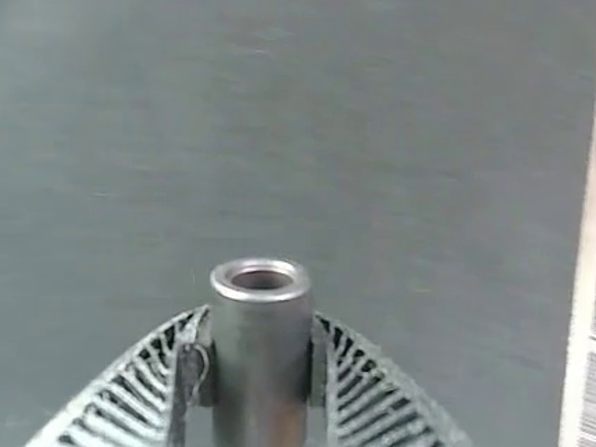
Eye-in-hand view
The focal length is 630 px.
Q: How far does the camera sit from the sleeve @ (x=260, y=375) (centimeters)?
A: Depth: 11.9 cm.
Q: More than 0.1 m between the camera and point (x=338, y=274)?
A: yes
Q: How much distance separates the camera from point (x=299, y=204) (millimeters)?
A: That's 263 mm.
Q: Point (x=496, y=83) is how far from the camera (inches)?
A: About 11.8 in.
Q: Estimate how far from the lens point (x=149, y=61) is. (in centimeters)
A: The depth is 30.1 cm.
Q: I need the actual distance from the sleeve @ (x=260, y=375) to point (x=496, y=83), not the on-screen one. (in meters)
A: Roughly 0.228 m in a straight line.
